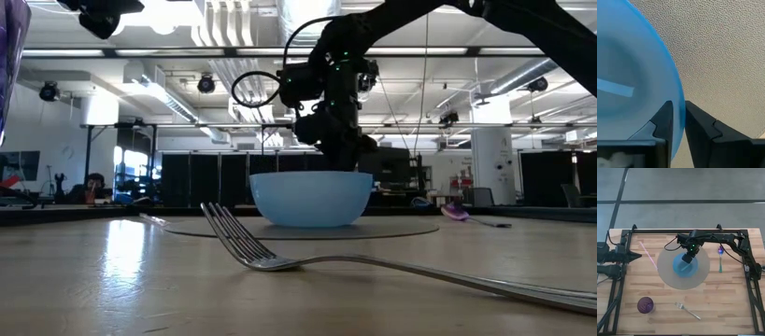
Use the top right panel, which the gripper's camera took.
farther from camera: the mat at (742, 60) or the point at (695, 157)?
the mat at (742, 60)

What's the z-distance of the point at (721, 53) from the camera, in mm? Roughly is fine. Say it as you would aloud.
one hundred fifty-three millimetres

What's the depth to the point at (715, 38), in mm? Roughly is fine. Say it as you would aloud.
one hundred forty-seven millimetres

